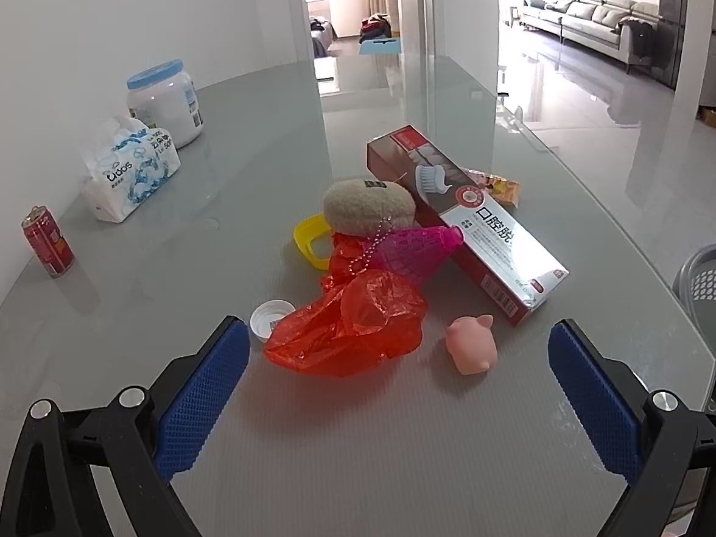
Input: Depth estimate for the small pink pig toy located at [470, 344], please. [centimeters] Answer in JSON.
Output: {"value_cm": 24}
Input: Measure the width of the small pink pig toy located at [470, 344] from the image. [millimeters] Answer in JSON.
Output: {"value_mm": 35}
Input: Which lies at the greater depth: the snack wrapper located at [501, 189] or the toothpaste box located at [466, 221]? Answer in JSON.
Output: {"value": "snack wrapper"}
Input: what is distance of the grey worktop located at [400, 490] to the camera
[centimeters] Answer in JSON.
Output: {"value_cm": 18}
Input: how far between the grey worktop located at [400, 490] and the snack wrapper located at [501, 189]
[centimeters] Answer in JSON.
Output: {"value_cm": 33}
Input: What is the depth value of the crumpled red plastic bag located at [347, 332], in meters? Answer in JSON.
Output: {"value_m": 0.20}
